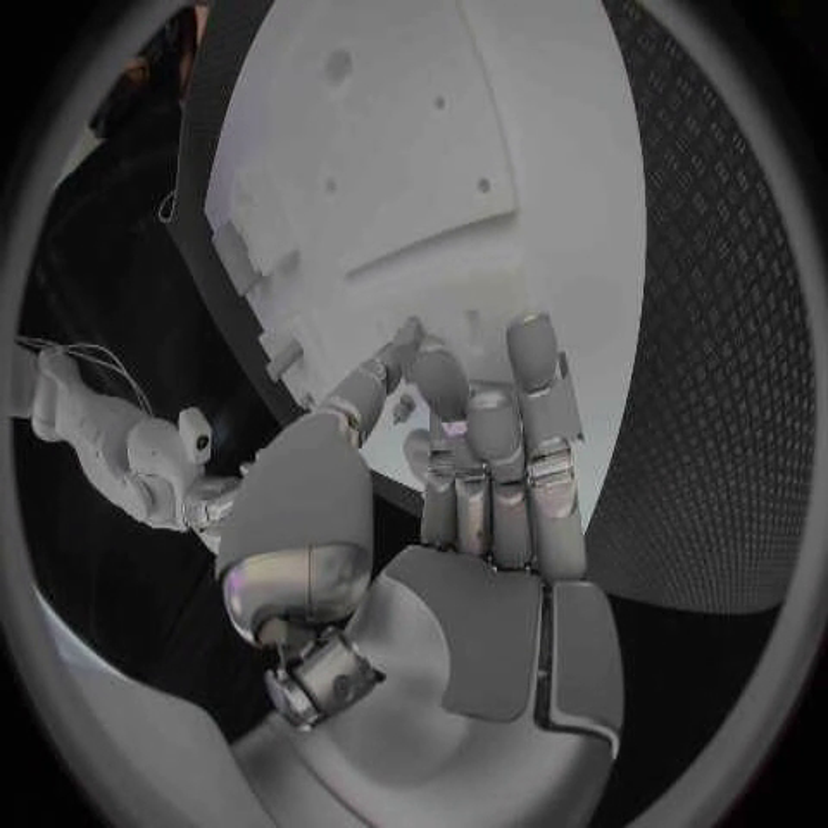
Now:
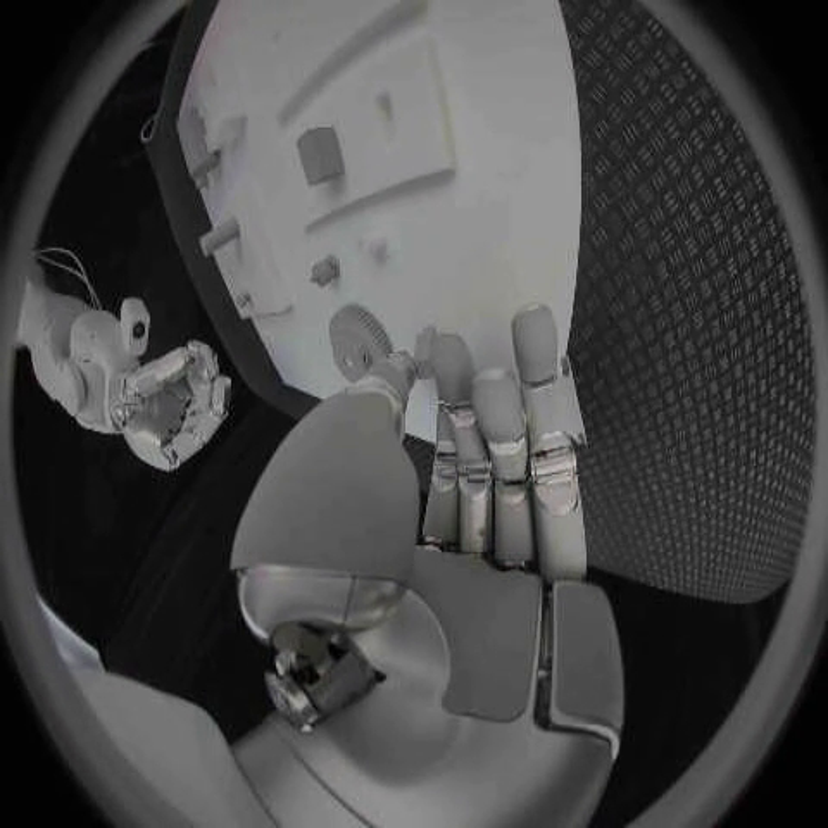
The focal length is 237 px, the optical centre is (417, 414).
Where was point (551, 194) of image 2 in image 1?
[606, 395]
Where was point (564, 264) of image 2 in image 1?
[609, 436]
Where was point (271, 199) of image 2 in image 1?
[336, 333]
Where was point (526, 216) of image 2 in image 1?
[585, 407]
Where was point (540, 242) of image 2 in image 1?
[593, 422]
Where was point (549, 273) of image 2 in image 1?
[597, 440]
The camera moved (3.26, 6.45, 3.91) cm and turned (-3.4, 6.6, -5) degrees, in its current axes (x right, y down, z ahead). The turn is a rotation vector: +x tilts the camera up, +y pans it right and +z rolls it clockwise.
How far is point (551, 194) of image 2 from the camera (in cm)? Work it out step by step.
Same point in image 1: (606, 395)
Lens distortion: too large to triangulate
Estimated depth ~ 6.9 cm
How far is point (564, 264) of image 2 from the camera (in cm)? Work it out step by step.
Same point in image 1: (609, 436)
Lens distortion: too large to triangulate
Estimated depth ~ 8.3 cm
